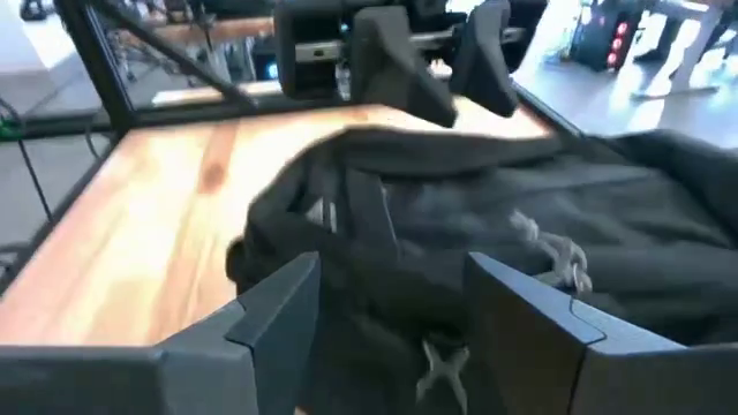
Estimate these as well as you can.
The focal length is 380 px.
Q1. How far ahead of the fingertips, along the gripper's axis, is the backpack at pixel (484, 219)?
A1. 8.9 in

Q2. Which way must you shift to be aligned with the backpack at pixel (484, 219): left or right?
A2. right

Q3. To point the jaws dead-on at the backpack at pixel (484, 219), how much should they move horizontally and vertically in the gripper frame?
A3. 3.8 in to the right; 3.0 in down

